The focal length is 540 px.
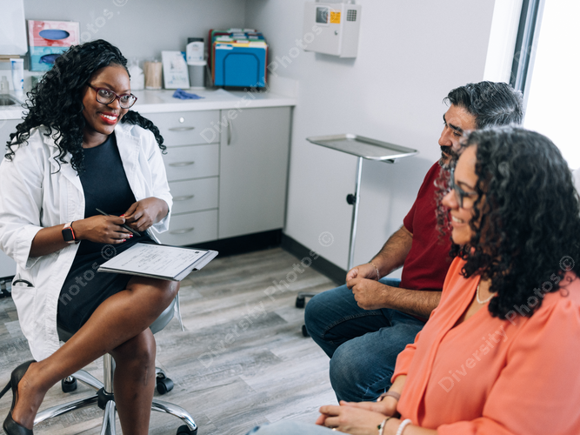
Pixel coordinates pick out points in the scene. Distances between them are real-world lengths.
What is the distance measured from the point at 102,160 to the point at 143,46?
68.4 inches

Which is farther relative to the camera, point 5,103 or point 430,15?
point 5,103

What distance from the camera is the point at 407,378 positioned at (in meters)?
1.16

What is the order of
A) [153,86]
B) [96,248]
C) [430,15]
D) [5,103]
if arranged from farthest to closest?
[153,86], [5,103], [430,15], [96,248]

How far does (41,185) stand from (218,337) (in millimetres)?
1122

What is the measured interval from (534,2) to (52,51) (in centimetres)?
232

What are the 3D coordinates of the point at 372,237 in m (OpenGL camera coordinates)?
(0.42, -0.10, -2.75)

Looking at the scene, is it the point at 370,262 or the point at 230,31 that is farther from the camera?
the point at 230,31

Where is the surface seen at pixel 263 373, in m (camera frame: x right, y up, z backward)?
(-0.11, -0.63, -2.20)

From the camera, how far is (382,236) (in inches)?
106

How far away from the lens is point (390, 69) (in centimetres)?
250

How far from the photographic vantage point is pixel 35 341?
152 centimetres

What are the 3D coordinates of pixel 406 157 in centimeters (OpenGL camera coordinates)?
(53, 27, -246)

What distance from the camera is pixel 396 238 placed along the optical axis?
5.95 ft

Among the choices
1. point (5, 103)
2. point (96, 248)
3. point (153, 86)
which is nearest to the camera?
point (96, 248)

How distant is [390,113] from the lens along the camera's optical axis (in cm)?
254

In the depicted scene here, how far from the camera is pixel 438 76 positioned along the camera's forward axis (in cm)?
227

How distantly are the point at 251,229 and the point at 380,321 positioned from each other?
1716mm

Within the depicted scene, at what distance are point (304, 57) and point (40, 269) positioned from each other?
1971 millimetres

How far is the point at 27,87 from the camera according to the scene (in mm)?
2829

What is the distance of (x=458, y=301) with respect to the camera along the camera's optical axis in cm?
111

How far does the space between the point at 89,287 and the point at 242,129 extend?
1.69 meters

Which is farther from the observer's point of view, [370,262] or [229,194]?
[229,194]
